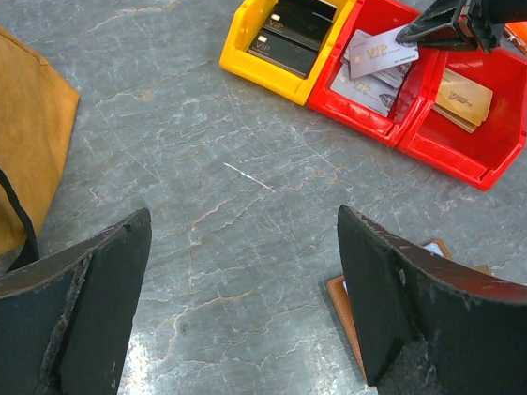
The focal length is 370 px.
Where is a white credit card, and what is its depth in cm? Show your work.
Location: (375, 54)
Opposite edges: (348, 60), (411, 43)
Size in the image = √((411 - 348)² + (60 - 43)²) = 65 px
Physical size ≈ 8.1 cm
Depth = focal length × physical size / size in the image = 370 × 8.1 / 65 = 46.1 cm
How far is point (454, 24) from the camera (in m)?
0.388
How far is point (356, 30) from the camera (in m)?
0.524
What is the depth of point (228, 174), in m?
0.431
